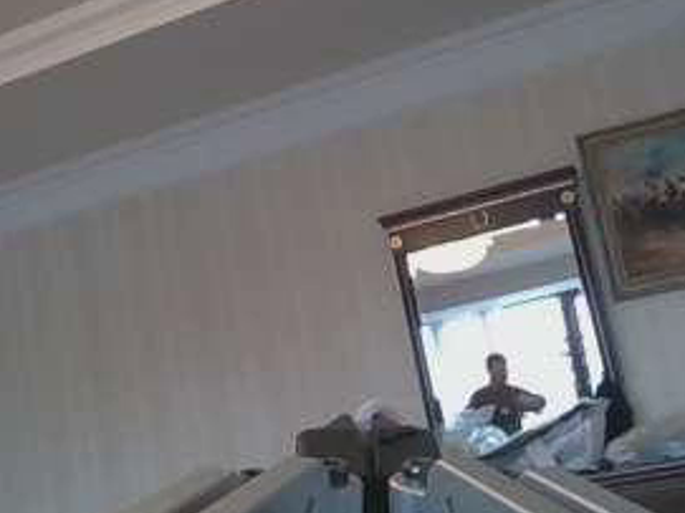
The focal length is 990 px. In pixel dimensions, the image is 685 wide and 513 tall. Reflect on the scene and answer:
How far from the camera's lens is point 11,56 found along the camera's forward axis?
10.862ft

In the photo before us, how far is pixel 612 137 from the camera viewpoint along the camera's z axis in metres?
3.58

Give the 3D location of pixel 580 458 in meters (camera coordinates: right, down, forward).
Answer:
(0.732, 0.623, 3.099)

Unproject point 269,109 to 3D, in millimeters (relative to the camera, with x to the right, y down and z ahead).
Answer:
(-304, -609, 4089)

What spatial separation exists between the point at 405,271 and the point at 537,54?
953 millimetres

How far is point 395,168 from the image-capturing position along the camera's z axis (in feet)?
12.69

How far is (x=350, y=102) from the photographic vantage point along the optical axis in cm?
395.5

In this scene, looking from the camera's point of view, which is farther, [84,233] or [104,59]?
[84,233]

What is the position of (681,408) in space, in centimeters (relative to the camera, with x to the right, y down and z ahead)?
(115.4, 51.6, 342.5)

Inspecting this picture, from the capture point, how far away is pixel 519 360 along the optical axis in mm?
3590

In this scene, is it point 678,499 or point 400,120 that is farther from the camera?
point 400,120

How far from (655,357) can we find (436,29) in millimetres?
1413

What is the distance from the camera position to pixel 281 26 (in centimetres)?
334.5

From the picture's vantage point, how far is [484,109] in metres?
3.76

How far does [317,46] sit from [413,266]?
2.946 feet

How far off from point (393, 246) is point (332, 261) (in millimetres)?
274

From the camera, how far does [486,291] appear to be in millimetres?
3656

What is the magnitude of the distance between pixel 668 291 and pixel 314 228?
135.7cm

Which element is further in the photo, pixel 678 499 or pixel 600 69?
pixel 600 69

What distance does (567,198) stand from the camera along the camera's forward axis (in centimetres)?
358.4

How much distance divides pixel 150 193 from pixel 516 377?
1756 millimetres
